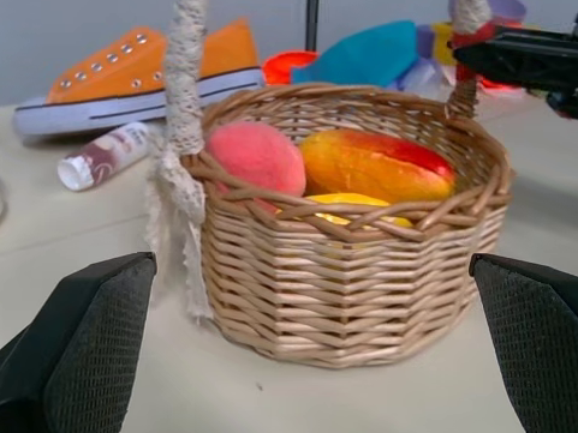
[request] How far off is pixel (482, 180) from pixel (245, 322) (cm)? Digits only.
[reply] 16.2
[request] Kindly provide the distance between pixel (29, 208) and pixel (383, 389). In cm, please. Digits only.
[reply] 32.9
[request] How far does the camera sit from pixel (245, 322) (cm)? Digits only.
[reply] 25.1
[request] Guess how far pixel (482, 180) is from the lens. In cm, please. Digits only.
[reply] 28.6
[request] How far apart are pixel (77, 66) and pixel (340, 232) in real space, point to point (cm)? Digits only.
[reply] 39.9
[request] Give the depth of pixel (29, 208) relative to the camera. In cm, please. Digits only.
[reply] 39.7
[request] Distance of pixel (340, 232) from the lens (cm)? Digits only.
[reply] 20.9
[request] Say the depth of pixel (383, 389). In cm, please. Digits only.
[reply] 23.8
